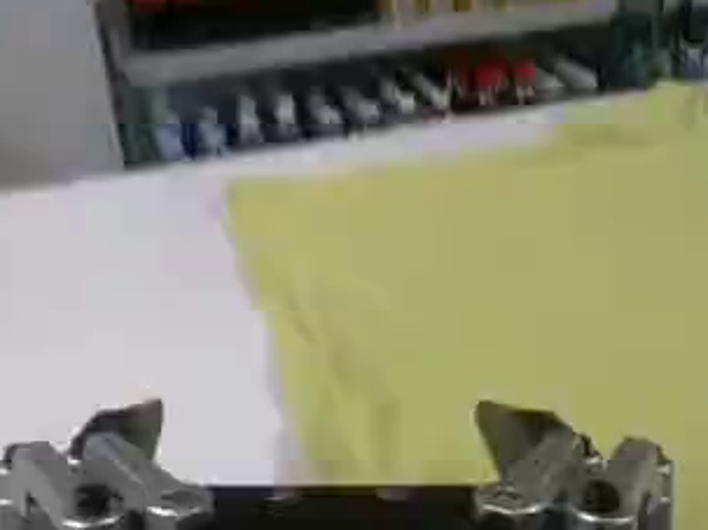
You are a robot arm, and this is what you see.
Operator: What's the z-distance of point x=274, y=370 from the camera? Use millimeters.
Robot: It's roughly 382 mm from the lens.
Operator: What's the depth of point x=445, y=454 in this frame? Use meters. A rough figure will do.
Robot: I'd say 0.32 m.
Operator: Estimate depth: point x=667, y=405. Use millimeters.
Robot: About 345 mm.
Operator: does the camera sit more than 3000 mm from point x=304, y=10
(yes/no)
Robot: no
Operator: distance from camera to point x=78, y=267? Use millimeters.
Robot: Approximately 489 mm.
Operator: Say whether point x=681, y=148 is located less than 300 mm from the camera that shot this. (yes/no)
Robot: no
